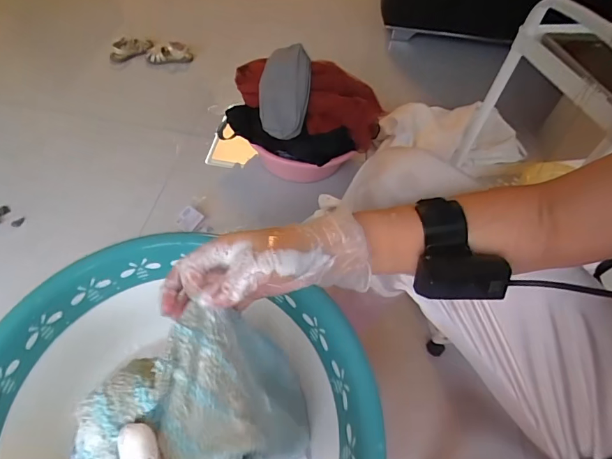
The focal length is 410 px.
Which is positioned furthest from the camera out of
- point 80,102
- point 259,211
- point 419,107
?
point 419,107

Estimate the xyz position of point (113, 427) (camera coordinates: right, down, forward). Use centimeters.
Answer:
(-11.6, 11.8, 24.2)

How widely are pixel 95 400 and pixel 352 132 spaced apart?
2.671ft

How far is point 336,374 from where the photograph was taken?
1.380ft

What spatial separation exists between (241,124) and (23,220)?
1.838 ft

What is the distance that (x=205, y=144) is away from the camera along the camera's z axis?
42.47 inches

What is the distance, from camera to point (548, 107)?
1.226 m

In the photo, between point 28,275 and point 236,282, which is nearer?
point 236,282

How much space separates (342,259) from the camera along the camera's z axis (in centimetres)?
34.7

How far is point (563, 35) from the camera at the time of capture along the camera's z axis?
54.2 cm

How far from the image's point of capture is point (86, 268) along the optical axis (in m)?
0.426

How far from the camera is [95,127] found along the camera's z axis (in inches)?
42.04

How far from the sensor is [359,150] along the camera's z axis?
1.010 metres

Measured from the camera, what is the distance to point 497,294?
342 millimetres

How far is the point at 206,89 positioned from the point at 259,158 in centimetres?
38.1

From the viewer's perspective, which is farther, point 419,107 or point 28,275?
point 419,107

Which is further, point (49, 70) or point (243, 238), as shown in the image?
point (49, 70)

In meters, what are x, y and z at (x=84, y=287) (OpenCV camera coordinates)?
(-0.241, 0.062, 0.428)

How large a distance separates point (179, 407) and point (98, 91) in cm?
111.2

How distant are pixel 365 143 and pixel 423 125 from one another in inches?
10.26

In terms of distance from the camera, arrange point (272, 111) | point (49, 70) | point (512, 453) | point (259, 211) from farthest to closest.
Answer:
point (49, 70), point (259, 211), point (272, 111), point (512, 453)

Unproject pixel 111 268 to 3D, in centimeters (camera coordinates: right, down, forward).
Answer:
(-21.8, 4.4, 44.1)

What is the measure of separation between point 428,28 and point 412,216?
1512 millimetres
